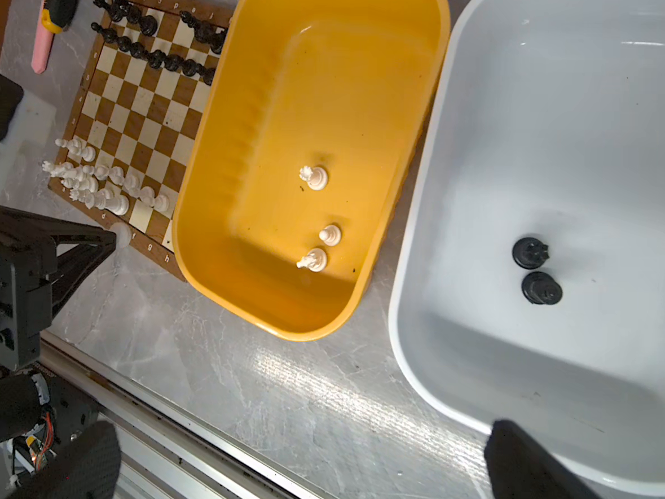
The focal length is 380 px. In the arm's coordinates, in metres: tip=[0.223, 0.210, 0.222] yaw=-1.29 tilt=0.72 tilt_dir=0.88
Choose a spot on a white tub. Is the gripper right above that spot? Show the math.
White tub: pixel (652, 71)
Spot straight below the gripper: (408, 335)
Offset right in the image ≈ 0.143 m
Offset up in the image ≈ 0.150 m
Image right, in the arm's axes = (cos(yaw), sin(yaw)) = (cos(-1.29), sin(-1.29)) = (0.277, -0.961)
Image up, in the arm's axes = (-sin(yaw), cos(yaw)) = (0.961, 0.277)
Move = offset right × image right + offset up × image up = 0.143 × (0.277, -0.961) + 0.150 × (0.961, 0.277) = (0.184, -0.096) m
Target = tip + move = (0.223, 0.210) + (0.184, -0.096) = (0.407, 0.114) m
Distance to move = √(0.184² + (-0.096)²) = 0.208 m
Lined up (within 0.02 m)? 0.208 ≥ 0.02, so no
